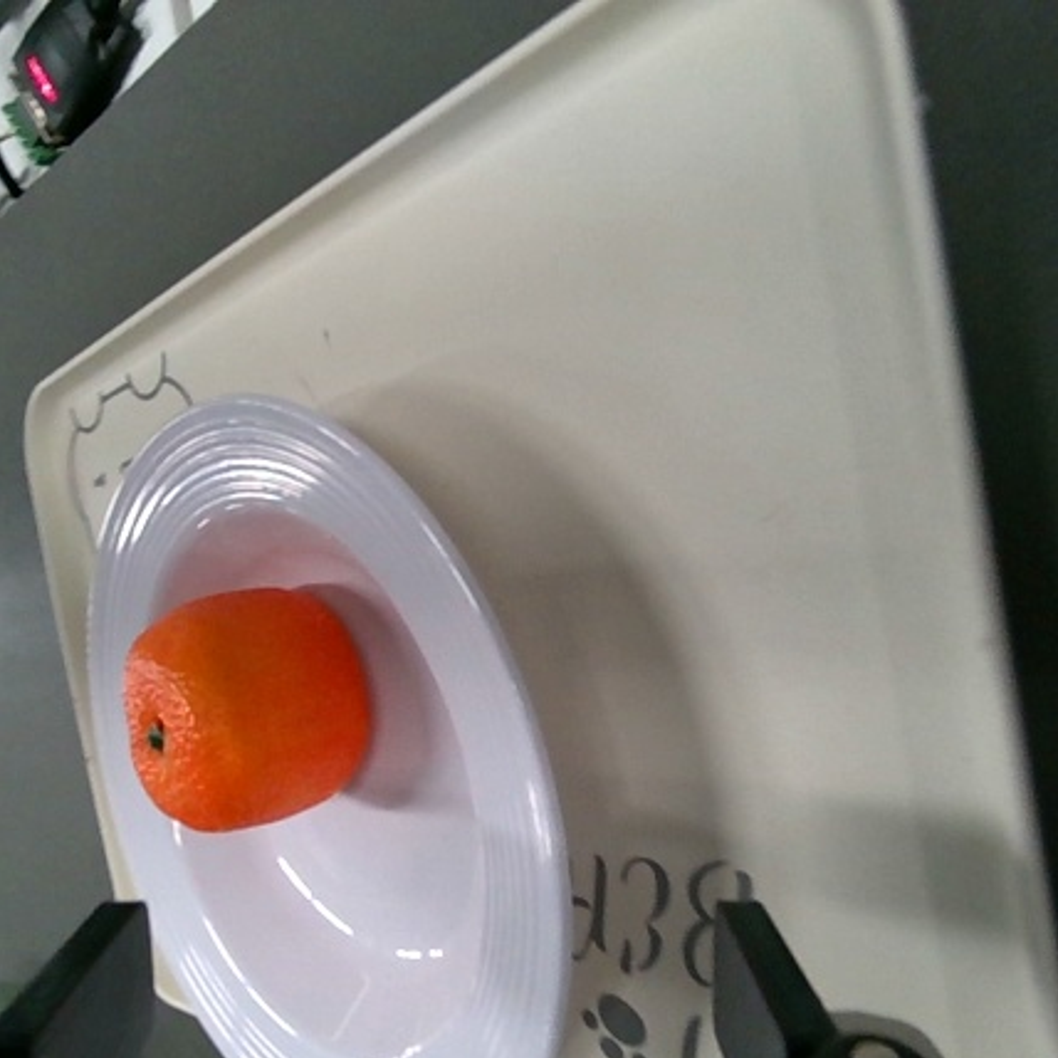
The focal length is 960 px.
<question>Is the orange at (248, 698) too wide to fit in the gripper, which opens to 15 centimetres?</question>
<answer>no</answer>
<question>The plate at (367, 945) remains still. In the picture, must the orange at (248, 698) travel down or up to get to it?</question>
<answer>down</answer>
<question>which way would the orange at (248, 698) have to go, left or right, to be in the middle of the frame horizontally?</question>
<answer>right</answer>
